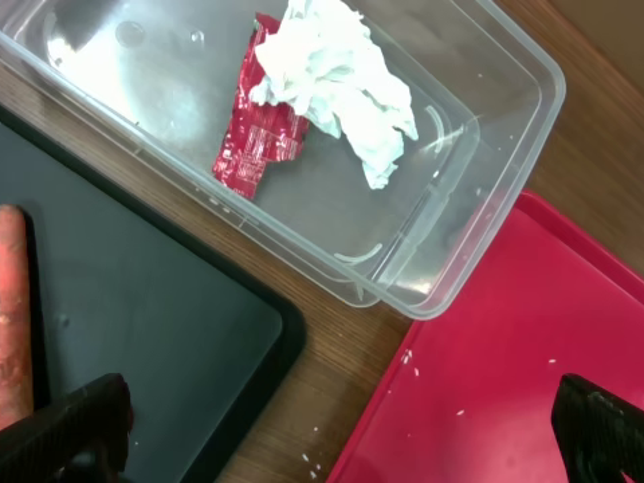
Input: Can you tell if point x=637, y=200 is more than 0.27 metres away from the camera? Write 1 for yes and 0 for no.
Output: 1
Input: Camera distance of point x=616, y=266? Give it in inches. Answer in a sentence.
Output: Point x=616, y=266 appears at a camera distance of 15.1 inches.
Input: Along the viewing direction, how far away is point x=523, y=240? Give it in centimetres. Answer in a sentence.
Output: Along the camera's viewing axis, point x=523, y=240 is 37.1 centimetres out.
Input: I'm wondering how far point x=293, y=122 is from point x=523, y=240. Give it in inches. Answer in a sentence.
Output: The segment joining point x=523, y=240 and point x=293, y=122 has a length of 8.8 inches.
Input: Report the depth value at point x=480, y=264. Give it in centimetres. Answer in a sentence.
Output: From the lens, point x=480, y=264 is about 36.1 centimetres away.
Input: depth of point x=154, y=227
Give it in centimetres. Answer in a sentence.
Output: The depth of point x=154, y=227 is 30.3 centimetres.
